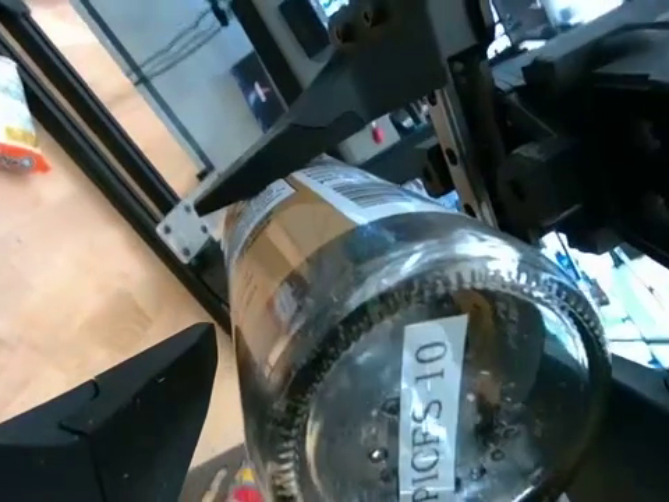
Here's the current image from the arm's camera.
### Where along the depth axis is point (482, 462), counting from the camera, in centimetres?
Somewhere near 7.5 cm.

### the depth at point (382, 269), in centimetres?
About 6.2 cm.

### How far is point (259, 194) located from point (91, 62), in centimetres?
It's about 50.0 cm.

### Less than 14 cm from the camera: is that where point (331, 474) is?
yes

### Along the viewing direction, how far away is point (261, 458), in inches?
Point (261, 458) sits about 2.5 in away.

